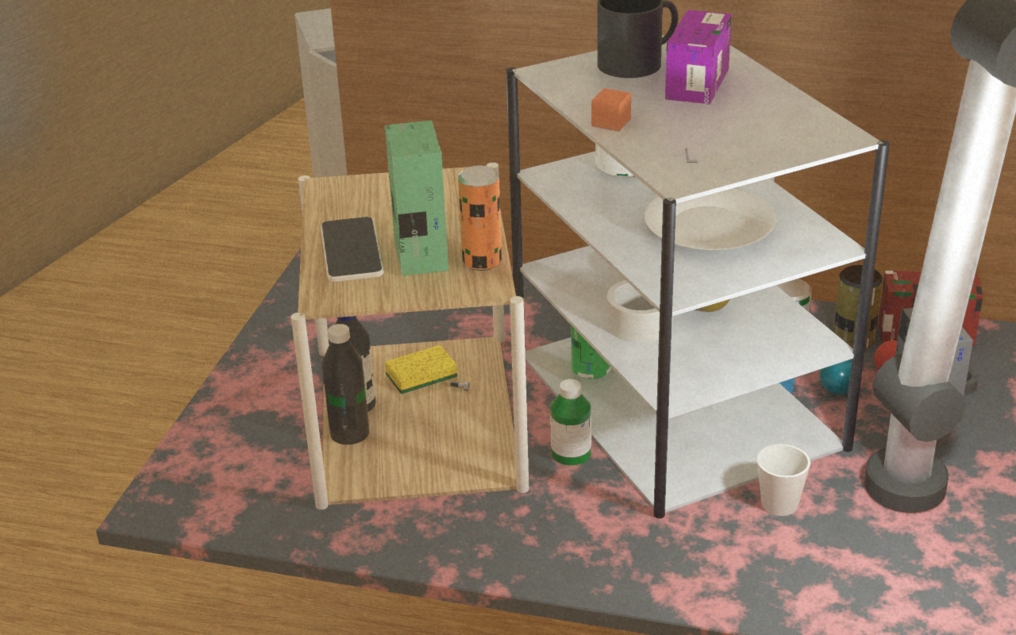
Prompt: I'd like the distance from the camera to the spot at <428, 417>. Round it.
Response: 2.3m

Prompt: Given the spot at <821, 209> and the can at pixel <850, 305>, return the one closer to the camera.
Response: the can at pixel <850, 305>

Prompt: From this vantage point, how far off is the bottle at pixel <571, 425>? Round it.
Response: 2.1m

Prompt: What's the camera's distance to the phone at pixel <351, 249>? Round it.
Response: 2.1m

Prompt: camera to the sponge at pixel <421, 369> distance pls
Round it.
Response: 2.3m

